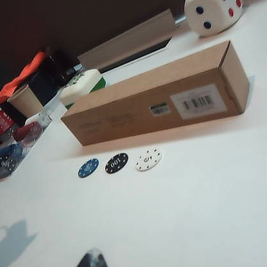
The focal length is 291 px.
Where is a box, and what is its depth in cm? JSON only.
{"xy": [155, 97], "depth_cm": 38.0}
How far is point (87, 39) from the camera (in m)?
0.945
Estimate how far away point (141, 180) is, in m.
0.356
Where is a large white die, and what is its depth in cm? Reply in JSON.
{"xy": [213, 9], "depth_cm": 53.7}
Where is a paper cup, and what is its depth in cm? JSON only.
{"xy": [27, 99], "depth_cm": 83.1}
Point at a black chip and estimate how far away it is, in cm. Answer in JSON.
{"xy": [117, 163], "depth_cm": 41.4}
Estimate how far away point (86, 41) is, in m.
0.953
